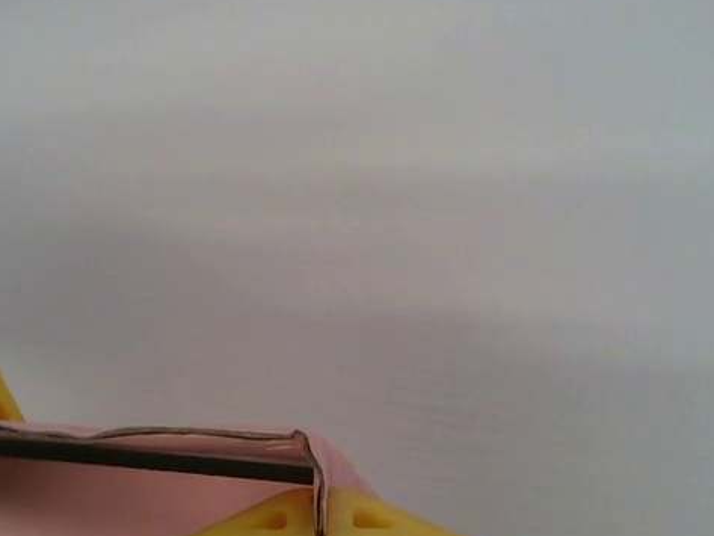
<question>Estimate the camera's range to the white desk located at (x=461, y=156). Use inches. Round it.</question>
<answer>About 11 in.</answer>
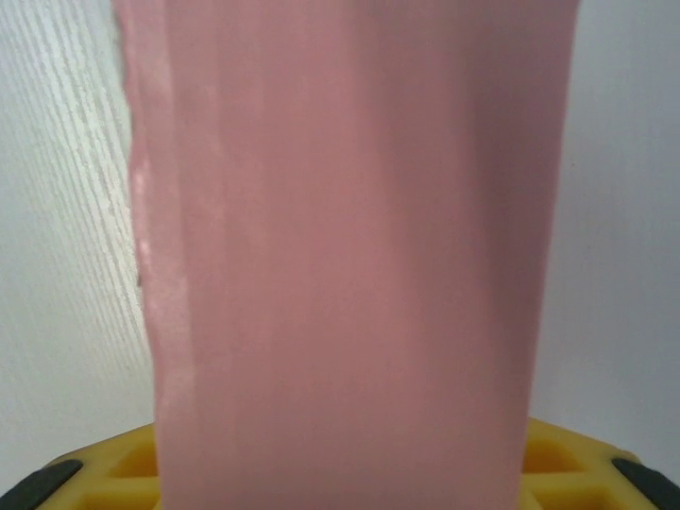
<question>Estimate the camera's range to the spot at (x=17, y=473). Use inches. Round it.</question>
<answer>About 6 in.</answer>
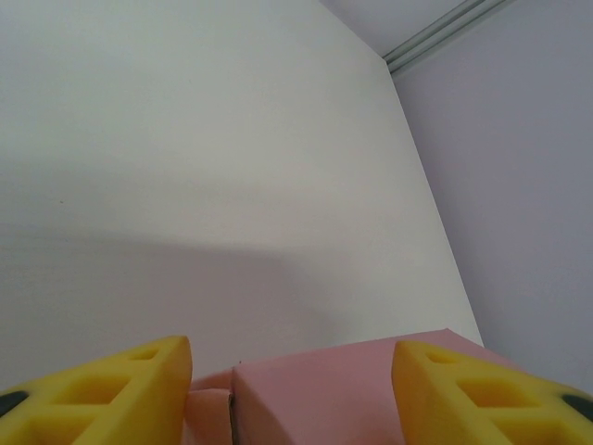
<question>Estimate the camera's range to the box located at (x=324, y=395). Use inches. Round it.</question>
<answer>About 4 in.</answer>
